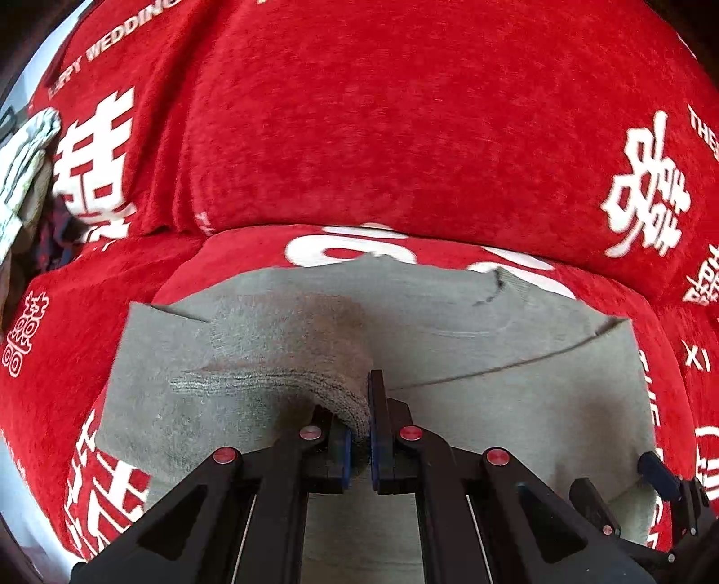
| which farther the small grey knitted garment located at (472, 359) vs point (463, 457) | small grey knitted garment located at (472, 359) |
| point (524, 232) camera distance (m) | 0.260 |
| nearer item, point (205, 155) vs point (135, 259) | point (205, 155) |
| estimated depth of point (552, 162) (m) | 0.190 |
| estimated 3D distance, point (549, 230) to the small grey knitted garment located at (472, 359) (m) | 0.180 |
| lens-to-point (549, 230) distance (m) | 0.246 |
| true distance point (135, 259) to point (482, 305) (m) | 0.467 |
